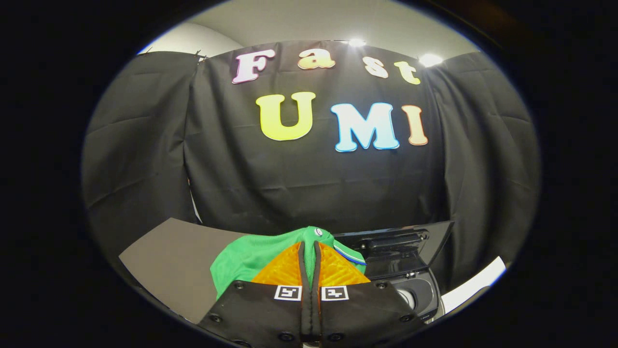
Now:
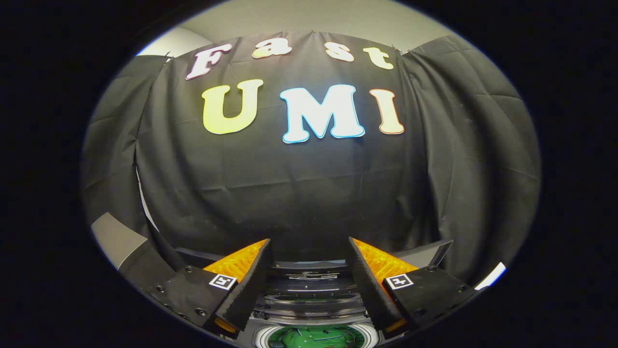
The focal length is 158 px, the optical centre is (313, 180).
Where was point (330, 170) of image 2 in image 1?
[372, 174]
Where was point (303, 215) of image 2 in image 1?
[349, 209]
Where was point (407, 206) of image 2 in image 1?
[427, 204]
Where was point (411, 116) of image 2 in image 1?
[433, 128]
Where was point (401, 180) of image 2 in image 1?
[423, 183]
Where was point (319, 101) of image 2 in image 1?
[364, 117]
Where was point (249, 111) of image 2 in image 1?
[306, 122]
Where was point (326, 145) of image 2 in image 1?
[369, 154]
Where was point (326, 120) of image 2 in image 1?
[370, 134]
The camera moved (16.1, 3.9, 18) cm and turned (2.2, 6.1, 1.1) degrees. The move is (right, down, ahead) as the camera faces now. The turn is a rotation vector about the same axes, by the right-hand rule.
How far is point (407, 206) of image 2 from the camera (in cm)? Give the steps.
Same point in image 1: (427, 204)
Lens distortion: too large to triangulate
Depth by eye ≈ 77.8 cm
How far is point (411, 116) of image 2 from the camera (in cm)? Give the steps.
Same point in image 1: (433, 128)
Lens distortion: too large to triangulate
Depth by eye ≈ 68.4 cm
